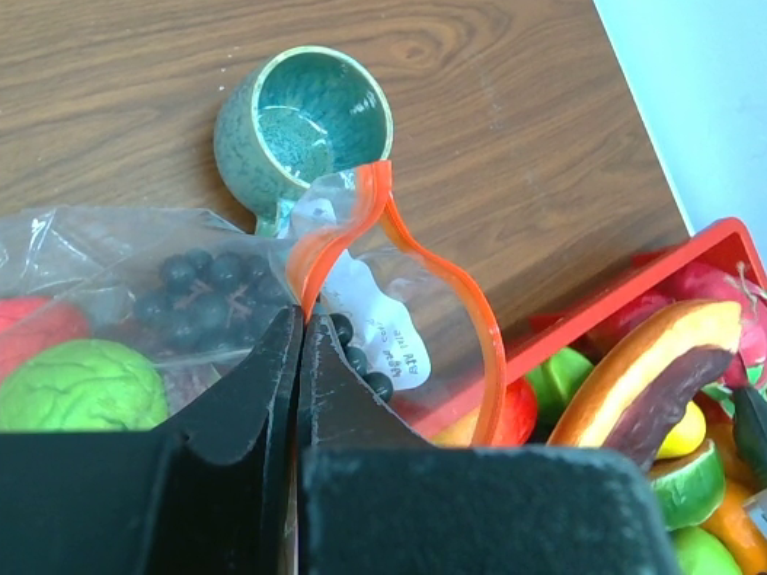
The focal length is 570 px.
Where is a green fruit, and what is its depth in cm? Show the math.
Location: (83, 385)
Edge pixels: (2, 385), (163, 385)
Apparent size = 163 - 2 = 161 px
Real size ≈ 6.7 cm
Distance = focal length × real size / apparent size = 570 × 6.7 / 161 = 23.7 cm
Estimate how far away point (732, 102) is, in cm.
57.0
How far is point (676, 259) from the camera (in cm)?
46.0
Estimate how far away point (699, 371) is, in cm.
41.0
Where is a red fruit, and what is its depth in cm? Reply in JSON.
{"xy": [9, 331], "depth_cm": 27.4}
